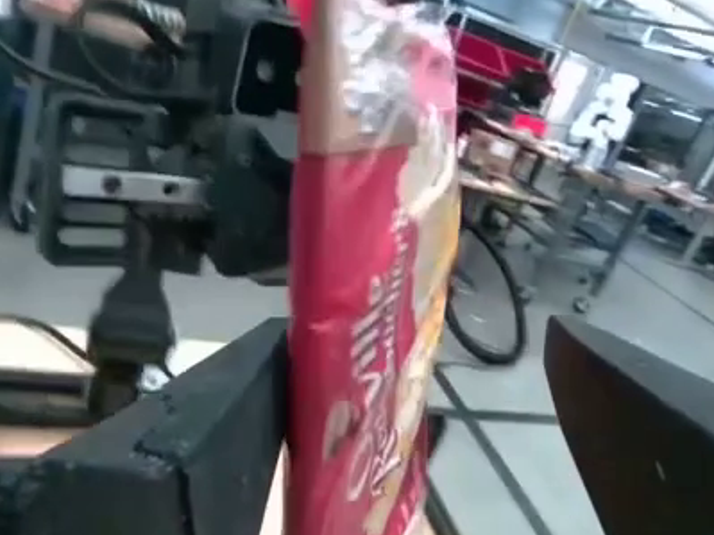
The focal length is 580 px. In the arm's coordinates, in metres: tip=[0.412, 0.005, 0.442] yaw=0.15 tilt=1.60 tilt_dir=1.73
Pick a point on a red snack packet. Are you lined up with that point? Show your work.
Red snack packet: pixel (376, 201)
Going straight down, the gripper lands at: (404, 366)
Error right in the image ~ -0.016 m
Error up in the image ~ -0.007 m, after correcting for the viewing angle (in raw pixels, the point is above the landing spot)
Image right, in the arm's axes = (cos(yaw), sin(yaw)) = (cos(0.15), sin(0.15)) = (0.989, 0.149)
Image up, in the arm's axes = (-sin(yaw), cos(yaw)) = (-0.149, 0.989)
Move = error right * image right + error up * image up = -0.016 * (0.989, 0.149) + (-0.007) * (-0.149, 0.989) = (-0.015, -0.009) m
Target = tip + move = (0.412, 0.005) + (-0.015, -0.009) = (0.397, -0.004) m
Distance to move = sqrt((-0.015)**2 + (-0.009)**2) = 0.017 m
Lined up (within 0.02 m)? 0.017 < 0.02, so yes
